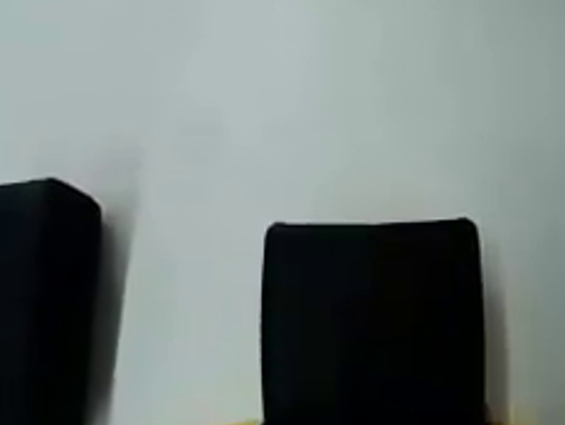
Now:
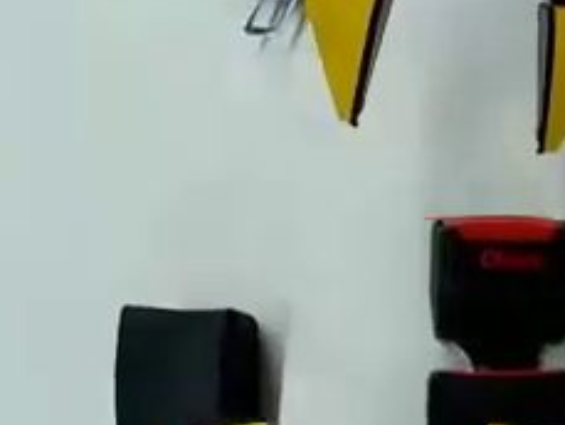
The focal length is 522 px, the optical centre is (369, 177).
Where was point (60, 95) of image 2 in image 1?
out of view
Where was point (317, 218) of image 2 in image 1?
[182, 86]
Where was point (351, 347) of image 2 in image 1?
[210, 232]
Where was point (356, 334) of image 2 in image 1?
[217, 216]
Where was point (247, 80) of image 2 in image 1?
out of view
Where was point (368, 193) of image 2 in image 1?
[244, 55]
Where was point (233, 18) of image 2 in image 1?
out of view
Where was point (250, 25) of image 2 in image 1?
out of view
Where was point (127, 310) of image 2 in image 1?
out of view
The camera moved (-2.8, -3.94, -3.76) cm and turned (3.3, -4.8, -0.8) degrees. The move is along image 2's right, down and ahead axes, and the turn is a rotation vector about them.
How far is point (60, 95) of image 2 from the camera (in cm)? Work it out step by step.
Same point in image 1: out of view, so can't triangulate
Estimated depth: about 27.2 cm
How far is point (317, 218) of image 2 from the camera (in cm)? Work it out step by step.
Same point in image 1: (182, 86)
Lens distortion: too large to triangulate
Estimated depth: about 21.5 cm
